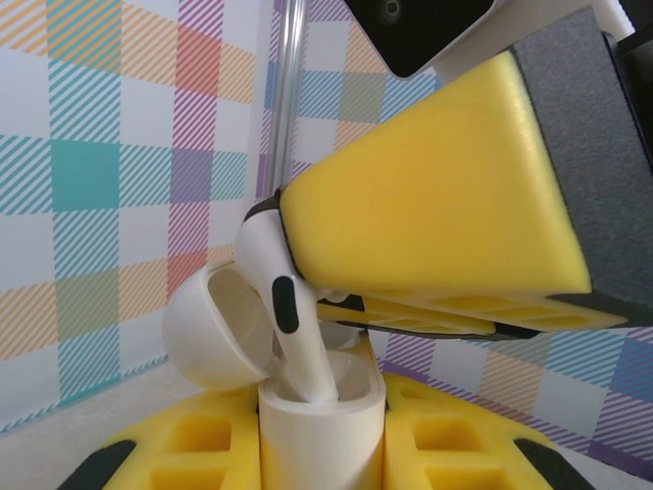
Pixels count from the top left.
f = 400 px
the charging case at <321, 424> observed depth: 64 mm
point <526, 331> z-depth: 99 mm
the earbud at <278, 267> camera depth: 58 mm
